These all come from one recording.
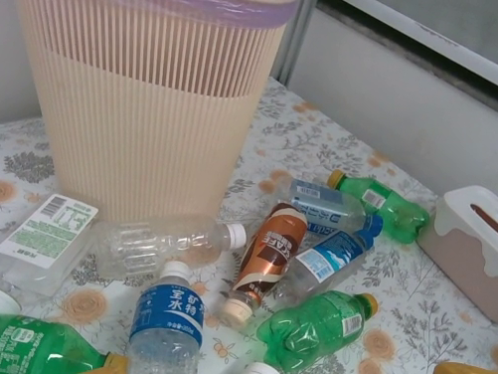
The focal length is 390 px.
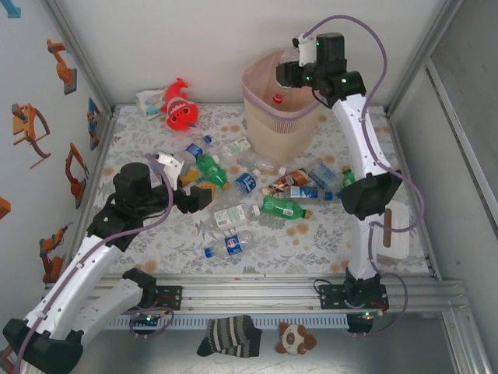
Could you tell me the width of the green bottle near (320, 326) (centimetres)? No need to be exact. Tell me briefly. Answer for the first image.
Looks like 6 centimeters.
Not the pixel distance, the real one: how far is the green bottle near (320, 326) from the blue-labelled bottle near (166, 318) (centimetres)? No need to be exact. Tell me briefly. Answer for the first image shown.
Roughly 14 centimeters in a straight line.
